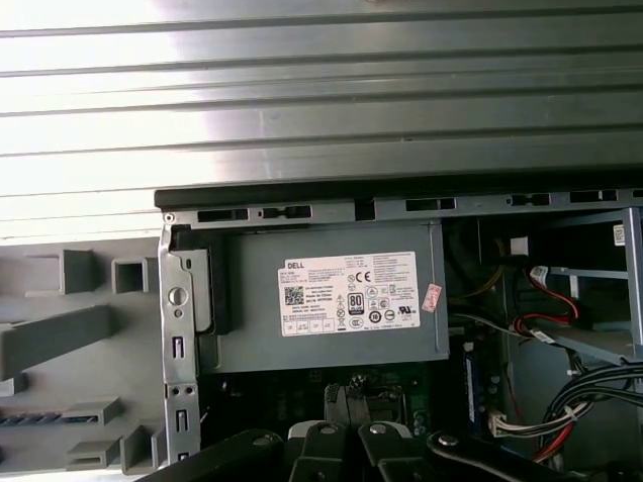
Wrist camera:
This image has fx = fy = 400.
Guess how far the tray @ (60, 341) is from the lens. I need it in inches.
approximately 11.5 in
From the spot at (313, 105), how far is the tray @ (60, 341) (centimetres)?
approximately 29.2 cm
